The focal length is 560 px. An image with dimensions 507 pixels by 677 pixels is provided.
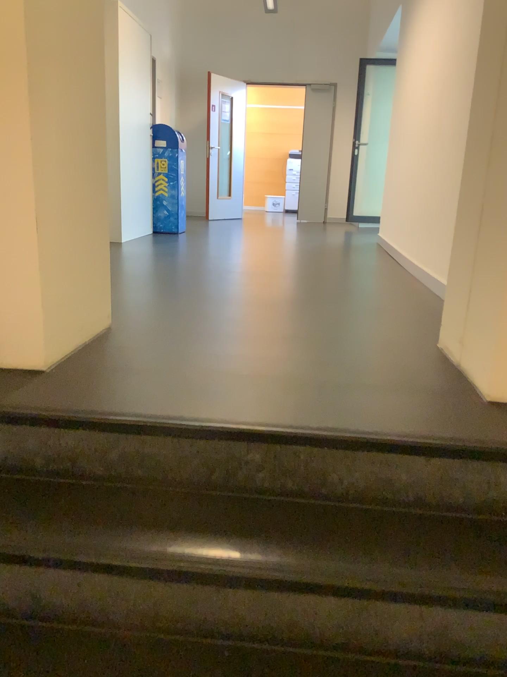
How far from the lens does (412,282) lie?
338 cm

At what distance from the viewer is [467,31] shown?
321 cm

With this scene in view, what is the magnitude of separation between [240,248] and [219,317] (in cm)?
237

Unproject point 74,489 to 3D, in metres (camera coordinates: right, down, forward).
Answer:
(-0.41, 0.37, 1.30)

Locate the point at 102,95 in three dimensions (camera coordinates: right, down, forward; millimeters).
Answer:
(-516, -813, 1940)

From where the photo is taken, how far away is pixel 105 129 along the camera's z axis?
2.04 meters

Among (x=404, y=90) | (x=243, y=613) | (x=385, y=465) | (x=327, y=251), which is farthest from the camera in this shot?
(x=327, y=251)

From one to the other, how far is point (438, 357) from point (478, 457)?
0.65m

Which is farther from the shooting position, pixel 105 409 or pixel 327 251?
pixel 327 251

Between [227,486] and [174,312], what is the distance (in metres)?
1.18

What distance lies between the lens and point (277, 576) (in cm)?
106

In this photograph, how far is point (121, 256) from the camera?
3.88 m

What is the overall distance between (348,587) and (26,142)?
1.31 m

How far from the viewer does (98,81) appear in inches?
73.1

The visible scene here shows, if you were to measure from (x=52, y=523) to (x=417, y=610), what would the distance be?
0.75 metres

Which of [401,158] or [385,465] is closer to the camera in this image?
[385,465]

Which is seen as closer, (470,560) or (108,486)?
(470,560)

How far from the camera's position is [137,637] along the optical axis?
1105 millimetres

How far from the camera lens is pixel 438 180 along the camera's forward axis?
11.2 ft

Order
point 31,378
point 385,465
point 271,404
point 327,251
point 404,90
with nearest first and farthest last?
point 385,465
point 271,404
point 31,378
point 404,90
point 327,251

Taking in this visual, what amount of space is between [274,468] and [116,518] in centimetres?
37

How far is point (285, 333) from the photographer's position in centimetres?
211

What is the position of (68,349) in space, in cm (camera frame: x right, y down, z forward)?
(-58, 6, 177)
